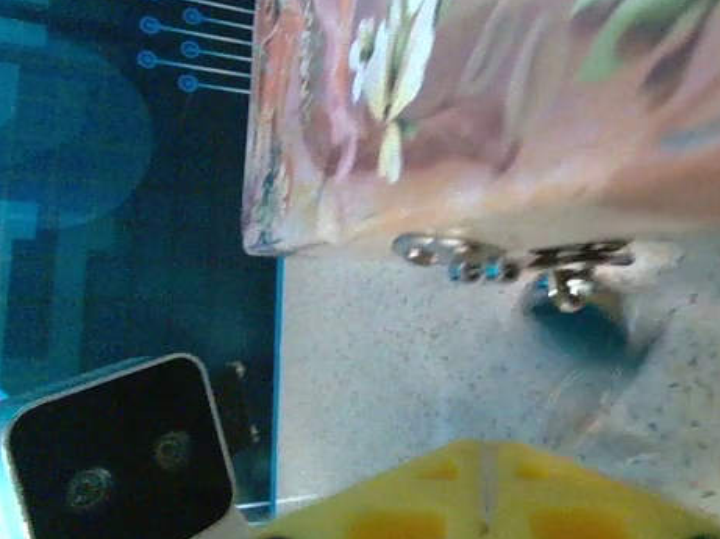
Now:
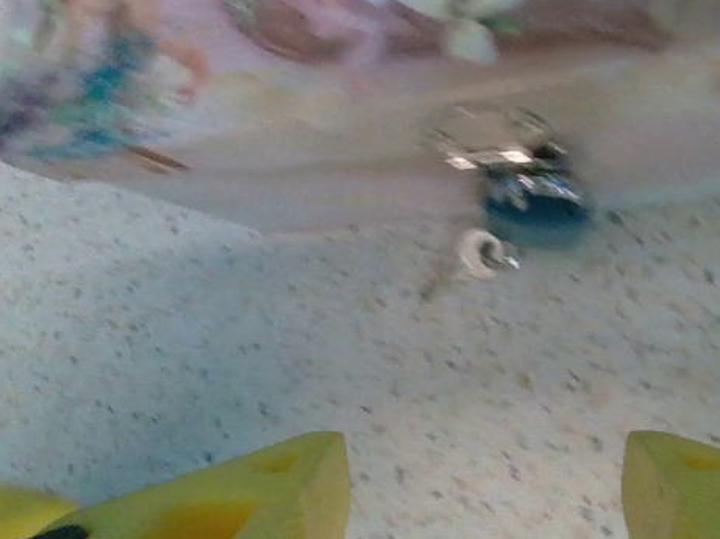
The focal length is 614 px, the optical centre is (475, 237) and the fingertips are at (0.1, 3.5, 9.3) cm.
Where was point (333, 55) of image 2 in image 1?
[335, 163]
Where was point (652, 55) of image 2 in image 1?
[498, 178]
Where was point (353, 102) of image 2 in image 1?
[339, 221]
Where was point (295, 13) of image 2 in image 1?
[324, 116]
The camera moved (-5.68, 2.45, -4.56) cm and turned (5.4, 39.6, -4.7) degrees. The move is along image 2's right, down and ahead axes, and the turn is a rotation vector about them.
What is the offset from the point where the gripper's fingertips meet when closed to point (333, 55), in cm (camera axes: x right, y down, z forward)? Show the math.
Same point in image 1: (335, 163)
Lens distortion: small
Without the rotation = (335, 163) rotated by (-5.4, -39.6, 4.7) degrees = (-306, 155)
Disparity in x = -306 − 333 = -639 px
Pixels from centre = -306 − 475 = -781 px
Depth = (focal length × move right − pixels from centre × move ahead) ÷ disparity = (614 × (-5.68) − (-781) × (-4.56)) ÷ (-639) = (-3487.52 − 3561.36) ÷ (-639) = -7048.88 ÷ (-639) = 11.0 cm
Right of the camera = (x − centre x) × depth ÷ focal length = (333 − 475) × 11.0 ÷ 614 = -2.5 cm
Down from the camera = (y − centre y) × depth ÷ focal length = (55 − 237) × 11.0 ÷ 614 = -3.3 cm
From the fingertips = (right, down, depth) − fingertips = (-2.5, -3.3, 11.0) − (0.1, 3.5, 9.3) = (-2.6, -6.8, 1.7) cm
Between the fingers? no
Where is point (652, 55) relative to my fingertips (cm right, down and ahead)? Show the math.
Same point in image 1: (498, 178)
Lens distortion: small
Without the rotation = (498, 178) rotated by (-5.4, -39.6, 4.7) degrees = (10, 213)
Disparity in x = 10 − 652 = -642 px
Pixels from centre = 10 − 475 = -465 px
Depth = (focal length × move right − pixels from centre × move ahead) ÷ disparity = (614 × (-5.68) − (-465) × (-4.56)) ÷ (-642) = (-3487.52 − 2120.4) ÷ (-642) = -5607.92 ÷ (-642) = 8.7 cm
Right of the camera = (x − centre x) × depth ÷ focal length = (652 − 475) × 8.7 ÷ 614 = 2.5 cm
Down from the camera = (y − centre y) × depth ÷ focal length = (55 − 237) × 8.7 ÷ 614 = -2.6 cm
From the fingertips = (right, down, depth) − fingertips = (2.5, -2.6, 8.7) − (0.1, 3.5, 9.3) = (2.4, -6.1, -0.6) cm
Between the fingers? no
